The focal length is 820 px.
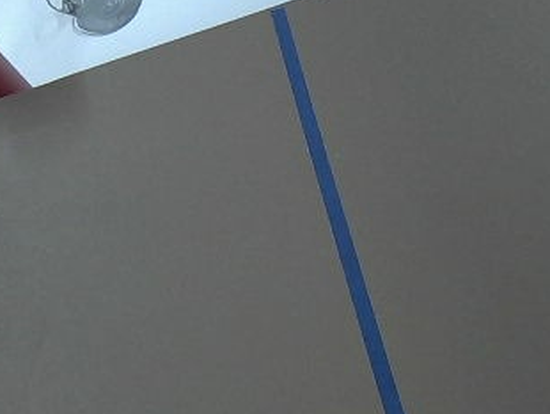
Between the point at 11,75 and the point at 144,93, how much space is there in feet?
0.350

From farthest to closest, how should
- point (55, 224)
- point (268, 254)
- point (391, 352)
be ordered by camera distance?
point (55, 224), point (268, 254), point (391, 352)

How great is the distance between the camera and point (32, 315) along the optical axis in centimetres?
51.7

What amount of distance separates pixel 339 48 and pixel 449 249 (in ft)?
0.510

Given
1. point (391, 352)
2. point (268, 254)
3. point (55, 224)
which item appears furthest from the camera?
point (55, 224)

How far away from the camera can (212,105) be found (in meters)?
0.545

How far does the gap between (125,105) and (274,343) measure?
0.195 m

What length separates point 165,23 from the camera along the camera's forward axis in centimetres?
63.8

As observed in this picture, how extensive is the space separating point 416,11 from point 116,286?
26.0 centimetres

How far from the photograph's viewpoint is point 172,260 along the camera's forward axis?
510 millimetres

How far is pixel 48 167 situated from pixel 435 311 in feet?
0.889

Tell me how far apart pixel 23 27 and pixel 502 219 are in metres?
0.411

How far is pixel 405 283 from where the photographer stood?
0.472 m

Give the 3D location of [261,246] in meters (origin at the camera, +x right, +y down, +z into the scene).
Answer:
(-0.008, 0.024, 0.501)

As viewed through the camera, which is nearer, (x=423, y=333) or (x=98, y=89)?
(x=423, y=333)

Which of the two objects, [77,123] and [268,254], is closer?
[268,254]

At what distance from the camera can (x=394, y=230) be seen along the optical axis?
1.594 feet

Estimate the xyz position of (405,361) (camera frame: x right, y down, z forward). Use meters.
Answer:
(0.073, 0.087, 0.456)

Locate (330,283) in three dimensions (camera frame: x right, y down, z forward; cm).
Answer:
(3.3, 4.5, 48.2)

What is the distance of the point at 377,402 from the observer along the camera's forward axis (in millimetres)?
451

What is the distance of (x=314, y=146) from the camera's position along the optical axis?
1.698 feet

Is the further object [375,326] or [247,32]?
[247,32]

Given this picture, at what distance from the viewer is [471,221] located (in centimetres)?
47.7
